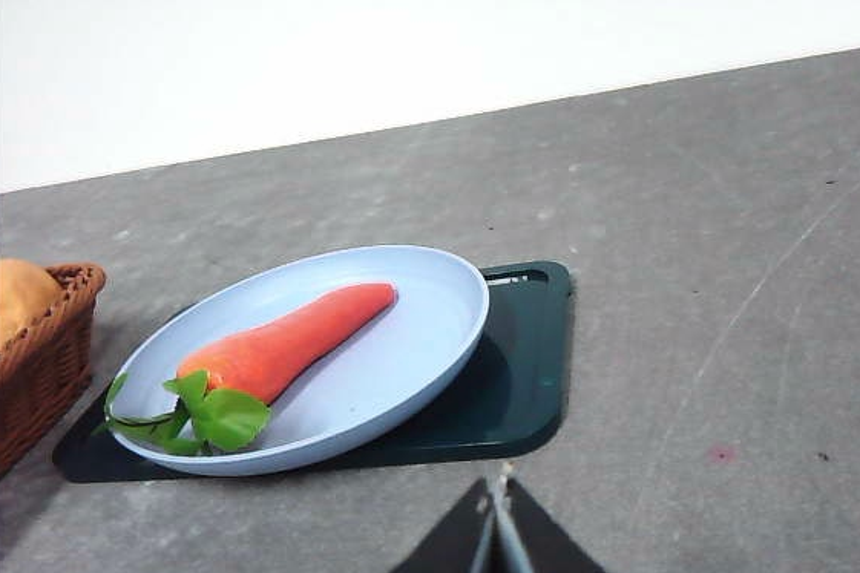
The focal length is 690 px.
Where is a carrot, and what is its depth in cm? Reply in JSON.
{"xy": [259, 360], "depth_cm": 33.2}
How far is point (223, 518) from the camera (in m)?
0.31
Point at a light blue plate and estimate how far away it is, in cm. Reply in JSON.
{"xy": [382, 376], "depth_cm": 35.9}
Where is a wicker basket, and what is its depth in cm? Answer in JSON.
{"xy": [42, 373], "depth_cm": 37.7}
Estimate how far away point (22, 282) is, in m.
0.39
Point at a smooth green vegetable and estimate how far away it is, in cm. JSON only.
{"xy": [226, 417], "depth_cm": 29.6}
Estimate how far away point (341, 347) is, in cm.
39.0
